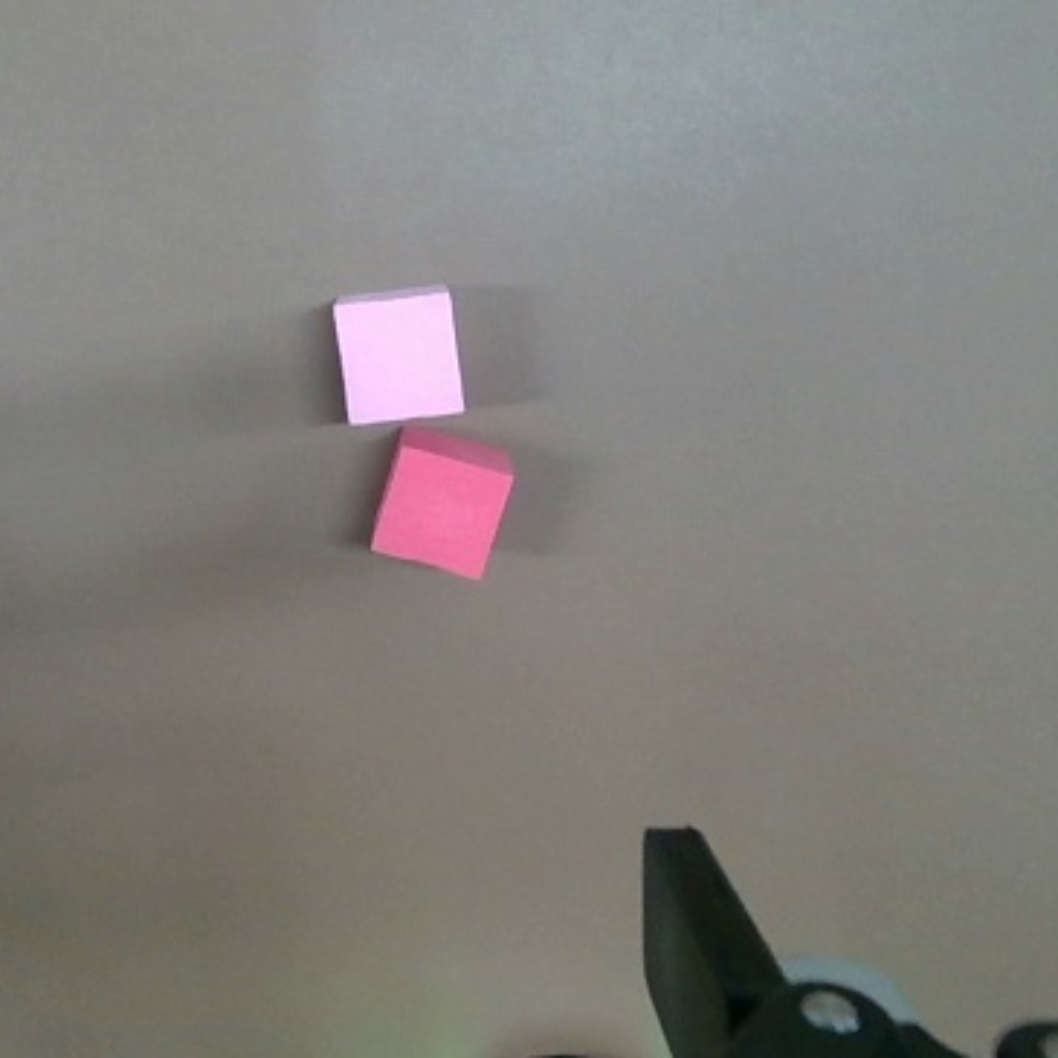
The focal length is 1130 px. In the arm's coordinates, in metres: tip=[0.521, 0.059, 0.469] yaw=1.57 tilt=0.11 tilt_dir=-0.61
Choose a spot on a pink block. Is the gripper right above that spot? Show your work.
Pink block: at (450, 482)
Going straight down, the gripper lands at: (409, 395)
Error right in the picture ~ 0.021 m
Error up in the picture ~ -0.047 m
Picture right, in the arm's axes = (cos(yaw), sin(yaw)) = (cos(1.57), sin(1.57)) = (0.001, 1.000)
Picture up, in the arm's axes = (-sin(yaw), cos(yaw)) = (-1.000, 0.001)
Move = error right * picture right + error up * picture up = 0.021 * (0.001, 1.000) + (-0.047) * (-1.000, 0.001) = (0.047, 0.021) m
Target = tip + move = (0.521, 0.059) + (0.047, 0.021) = (0.568, 0.080) m
Distance to move = sqrt(0.047**2 + 0.021**2) = 0.051 m
Lined up (within 0.02 m)? 0.051 >= 0.02, so no
